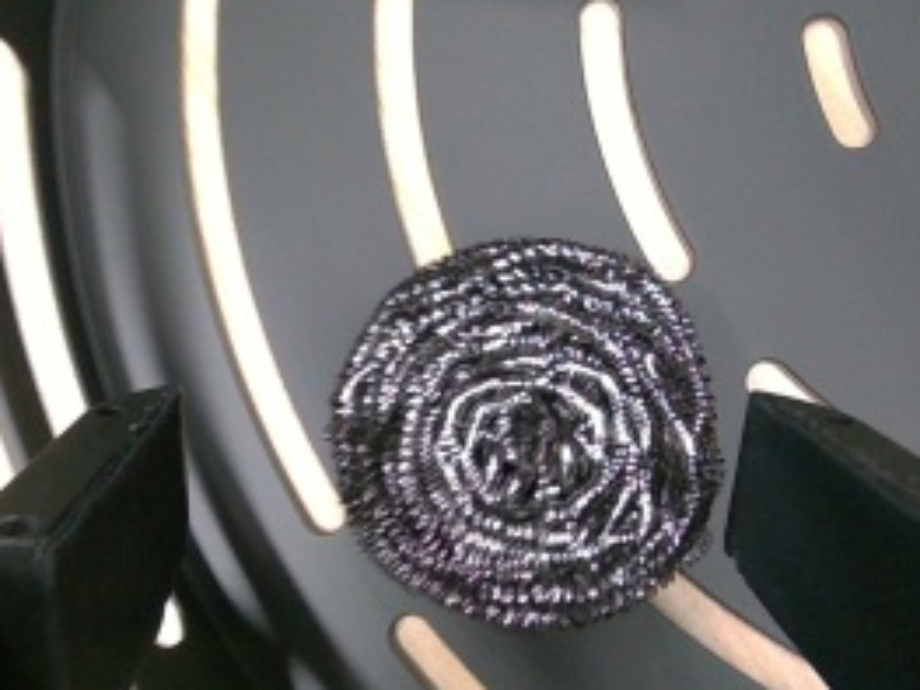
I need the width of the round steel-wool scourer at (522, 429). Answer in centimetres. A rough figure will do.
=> Best guess: 5 centimetres.
